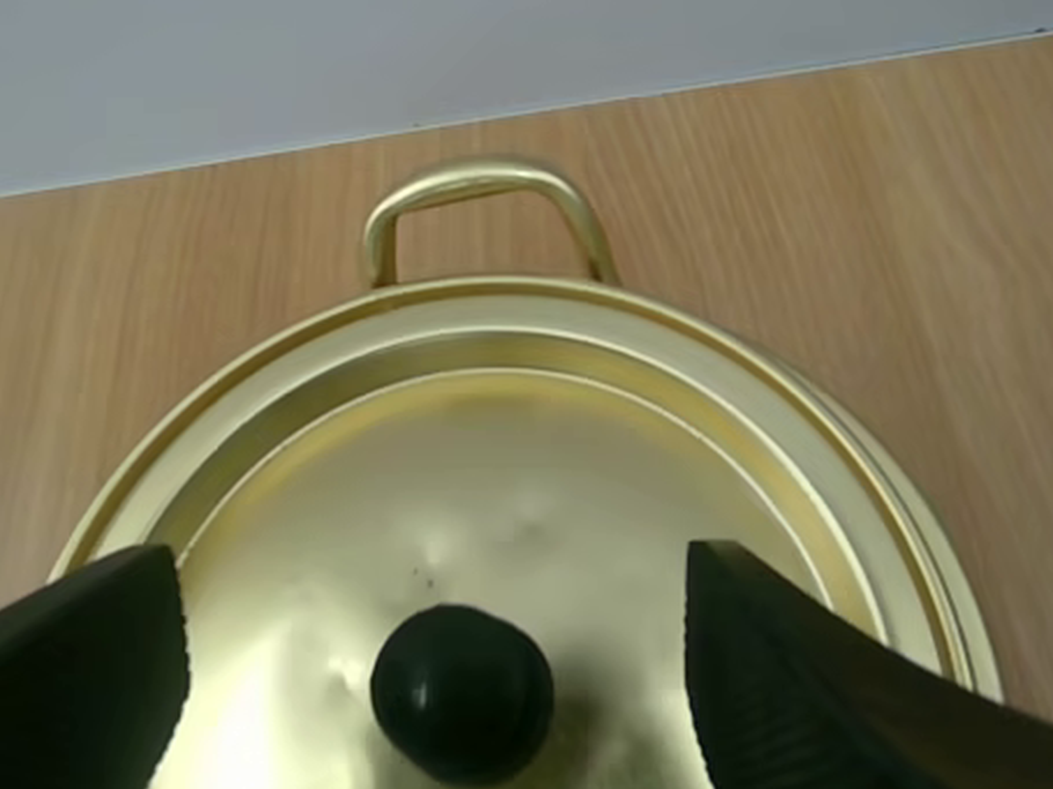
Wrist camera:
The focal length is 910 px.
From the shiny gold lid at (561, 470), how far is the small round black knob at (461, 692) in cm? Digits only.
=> 5.2
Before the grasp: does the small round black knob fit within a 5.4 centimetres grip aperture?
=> Yes.
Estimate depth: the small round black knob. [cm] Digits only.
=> 13.6
